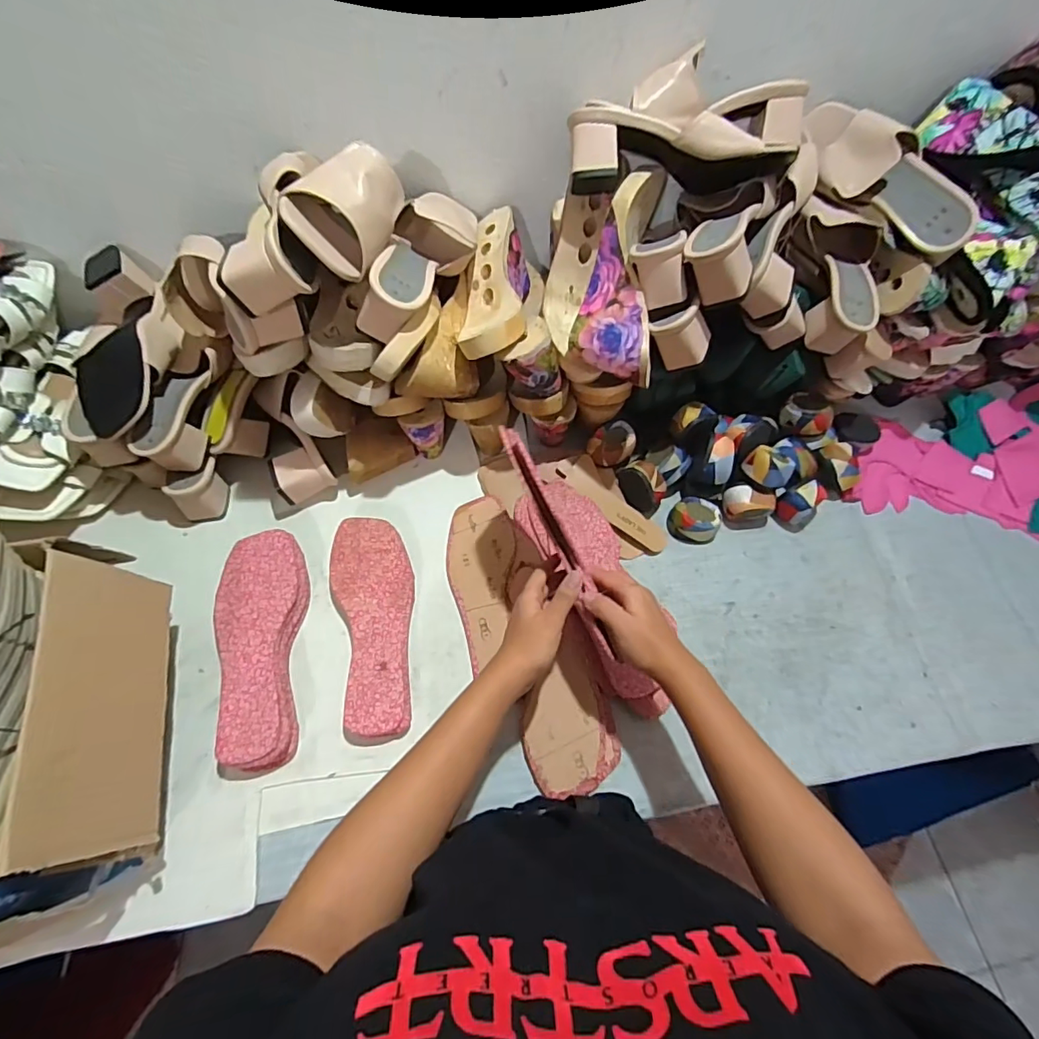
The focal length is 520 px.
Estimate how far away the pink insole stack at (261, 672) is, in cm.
56.3
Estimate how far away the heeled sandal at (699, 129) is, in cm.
54.8
